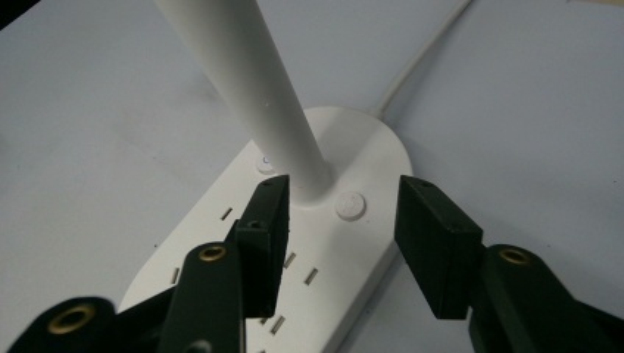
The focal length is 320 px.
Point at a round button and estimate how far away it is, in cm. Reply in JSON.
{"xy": [351, 205], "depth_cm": 14.9}
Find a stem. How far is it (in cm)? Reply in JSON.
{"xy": [250, 88], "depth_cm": 9.4}
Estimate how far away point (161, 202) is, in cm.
22.0
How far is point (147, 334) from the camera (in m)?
0.06
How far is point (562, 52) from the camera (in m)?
0.20
